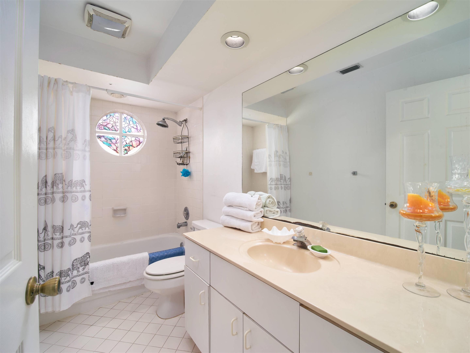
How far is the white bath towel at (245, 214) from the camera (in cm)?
165.5
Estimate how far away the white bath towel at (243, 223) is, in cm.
176.8
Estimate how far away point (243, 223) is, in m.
1.72
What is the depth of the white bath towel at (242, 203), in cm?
175.8
